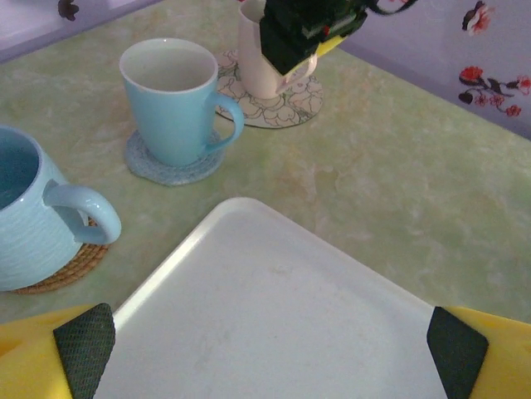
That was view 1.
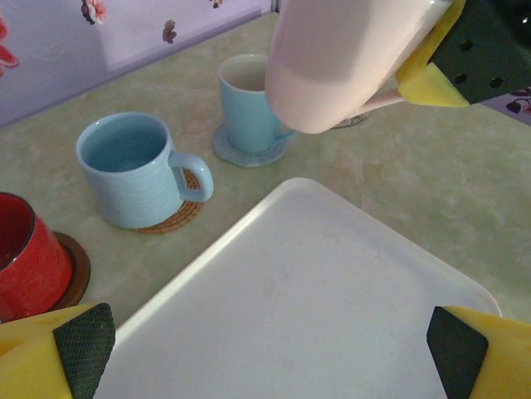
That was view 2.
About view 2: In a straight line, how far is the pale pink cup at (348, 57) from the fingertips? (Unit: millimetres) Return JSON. {"value_mm": 133}
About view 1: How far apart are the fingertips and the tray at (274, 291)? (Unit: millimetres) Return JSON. {"value_mm": 200}
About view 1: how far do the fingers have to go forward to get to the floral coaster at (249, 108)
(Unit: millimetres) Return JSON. {"value_mm": 366}
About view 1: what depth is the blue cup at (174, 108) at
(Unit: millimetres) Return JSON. {"value_mm": 272}
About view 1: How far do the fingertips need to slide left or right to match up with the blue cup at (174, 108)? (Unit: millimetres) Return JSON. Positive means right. {"right_mm": -81}
